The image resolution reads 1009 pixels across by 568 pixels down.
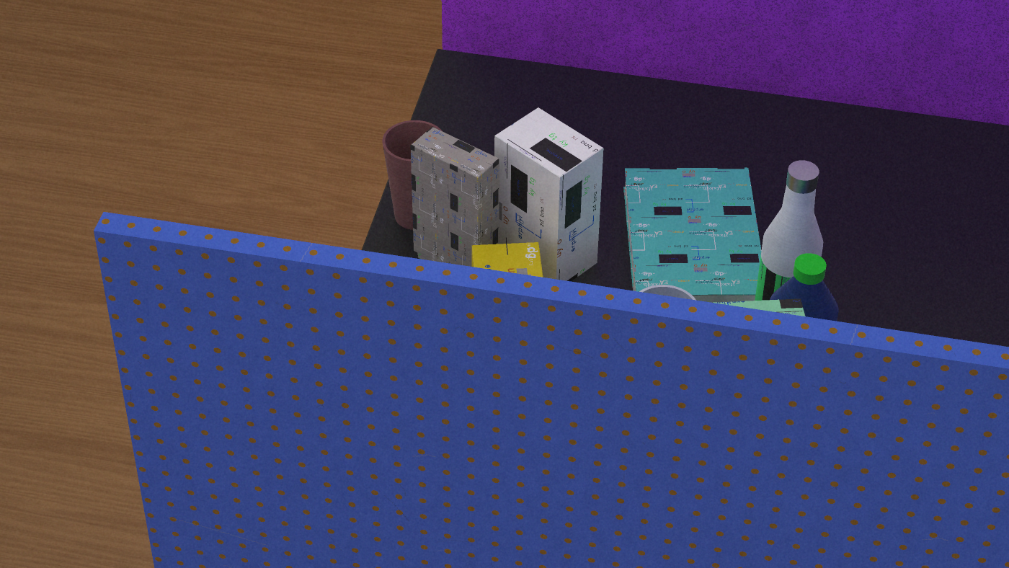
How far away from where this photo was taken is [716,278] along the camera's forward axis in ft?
7.039

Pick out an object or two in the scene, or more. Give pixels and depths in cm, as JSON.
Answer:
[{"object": "book", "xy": [693, 231], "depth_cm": 219.8}]

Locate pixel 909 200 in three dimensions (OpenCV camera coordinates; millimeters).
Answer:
(456, -95, 2281)

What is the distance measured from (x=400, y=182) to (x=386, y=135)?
53 mm

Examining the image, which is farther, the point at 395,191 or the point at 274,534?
the point at 395,191

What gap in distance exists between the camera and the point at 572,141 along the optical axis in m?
2.094

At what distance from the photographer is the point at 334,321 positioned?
4.627ft

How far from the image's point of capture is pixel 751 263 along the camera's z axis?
7.096 feet

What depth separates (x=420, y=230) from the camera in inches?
85.57

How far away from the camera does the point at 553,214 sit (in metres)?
2.095

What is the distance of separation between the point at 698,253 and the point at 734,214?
7.6cm

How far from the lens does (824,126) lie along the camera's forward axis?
93.43 inches

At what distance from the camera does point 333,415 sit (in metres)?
1.480

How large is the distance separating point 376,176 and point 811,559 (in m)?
2.261

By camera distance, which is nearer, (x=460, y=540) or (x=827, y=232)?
(x=460, y=540)

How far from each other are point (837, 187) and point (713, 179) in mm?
149

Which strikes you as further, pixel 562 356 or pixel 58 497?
pixel 58 497

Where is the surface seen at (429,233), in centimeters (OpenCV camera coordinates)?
(-8.1, -5.4, 216.8)
